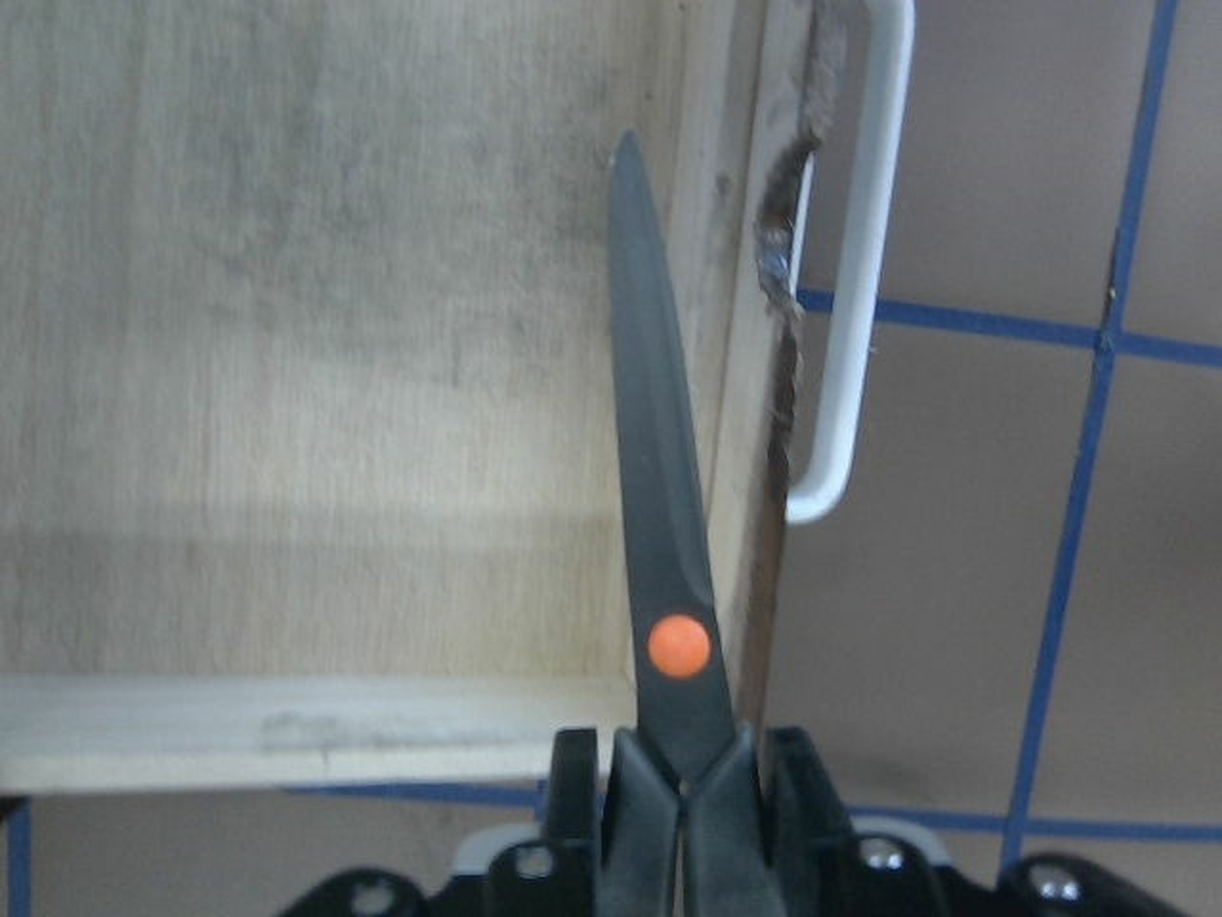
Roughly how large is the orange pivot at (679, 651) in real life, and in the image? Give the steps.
Physical size ≈ 1.0 cm
Edges: (679, 614), (679, 677)
Size in the image = 677 - 614 = 63 px
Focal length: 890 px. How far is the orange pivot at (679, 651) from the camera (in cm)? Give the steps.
Depth = focal length × physical size / size in the image = 890 × 1.0 / 63 = 14.1 cm
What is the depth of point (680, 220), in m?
0.278
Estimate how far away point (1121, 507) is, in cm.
42.6
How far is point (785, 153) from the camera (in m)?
0.233
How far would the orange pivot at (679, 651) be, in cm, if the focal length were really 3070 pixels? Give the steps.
Depth = focal length × physical size / size in the image = 3070 × 1.0 / 63 = 48.7 cm
